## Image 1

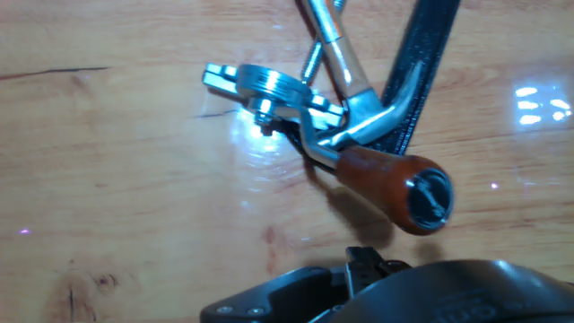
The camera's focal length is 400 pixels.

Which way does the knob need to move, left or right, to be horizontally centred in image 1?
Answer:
left
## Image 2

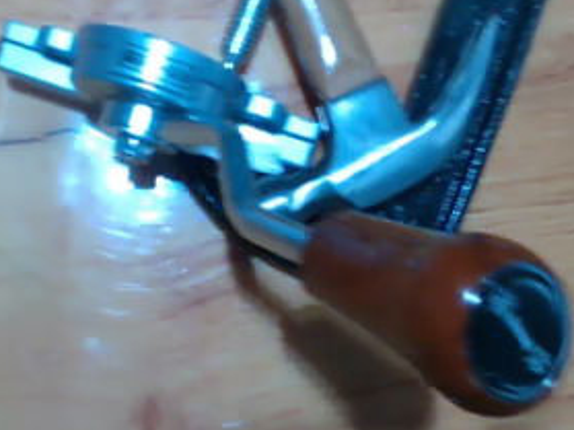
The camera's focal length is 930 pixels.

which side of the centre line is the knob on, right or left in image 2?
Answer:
right
